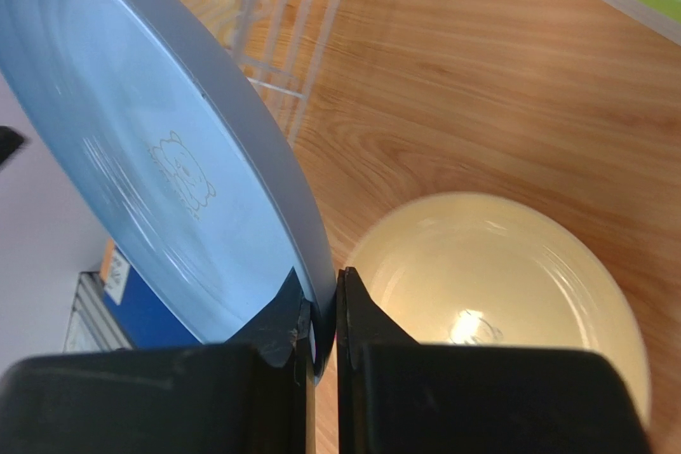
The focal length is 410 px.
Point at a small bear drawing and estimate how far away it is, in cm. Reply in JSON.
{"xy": [174, 159], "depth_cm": 16.7}
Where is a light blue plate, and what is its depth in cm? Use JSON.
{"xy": [146, 110], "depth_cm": 15.4}
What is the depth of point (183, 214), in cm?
19.3
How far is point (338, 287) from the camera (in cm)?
12.0
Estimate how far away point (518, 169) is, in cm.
26.3
